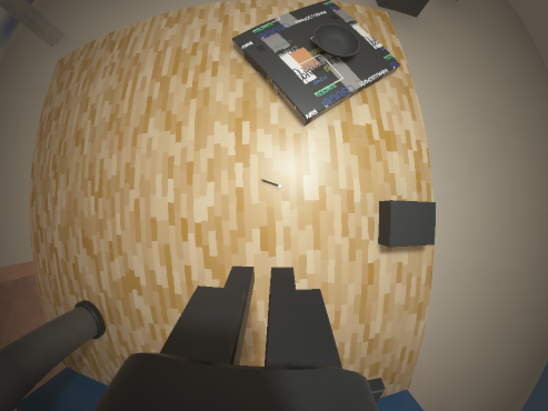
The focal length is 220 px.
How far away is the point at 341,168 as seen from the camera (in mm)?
352

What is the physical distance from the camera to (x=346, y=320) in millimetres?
345

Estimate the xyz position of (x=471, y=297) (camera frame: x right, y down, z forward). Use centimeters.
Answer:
(125.8, 58.6, 95.1)

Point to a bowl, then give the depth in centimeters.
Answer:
[336,40], 32.3 centimeters

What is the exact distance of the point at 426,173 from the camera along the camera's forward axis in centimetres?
35.3

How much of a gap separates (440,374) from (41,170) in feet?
7.358

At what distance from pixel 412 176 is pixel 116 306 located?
624 millimetres

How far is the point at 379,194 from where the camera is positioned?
1.151ft

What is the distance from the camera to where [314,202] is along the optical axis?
35.0 cm

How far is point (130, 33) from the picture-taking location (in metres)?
0.358

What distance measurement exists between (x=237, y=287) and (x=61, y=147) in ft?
1.859

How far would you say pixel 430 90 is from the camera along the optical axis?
98.4cm

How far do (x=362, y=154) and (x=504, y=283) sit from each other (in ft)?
5.858

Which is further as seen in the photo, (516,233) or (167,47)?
(516,233)

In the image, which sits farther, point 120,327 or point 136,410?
point 120,327

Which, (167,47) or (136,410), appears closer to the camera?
(136,410)

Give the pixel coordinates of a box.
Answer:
[406,223]

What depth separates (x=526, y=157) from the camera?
98.5cm

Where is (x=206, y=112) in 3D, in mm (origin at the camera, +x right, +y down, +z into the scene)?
(-117, -160, 353)
